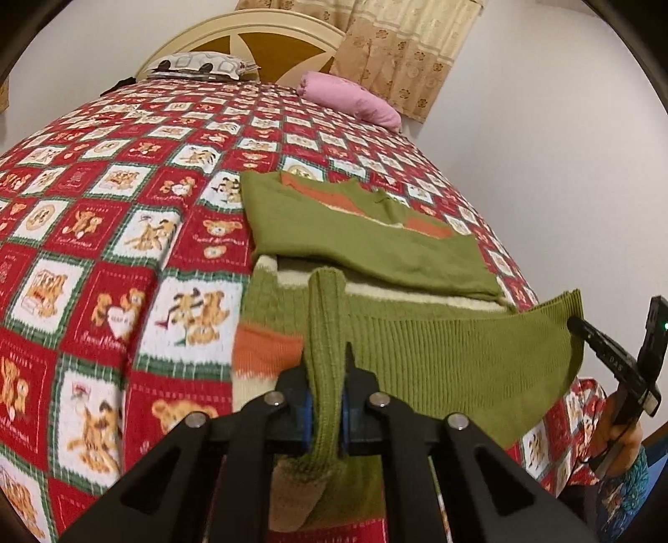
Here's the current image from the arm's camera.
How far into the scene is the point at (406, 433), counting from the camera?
61 mm
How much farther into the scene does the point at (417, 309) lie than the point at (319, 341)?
159 mm
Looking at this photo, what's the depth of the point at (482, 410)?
155 mm
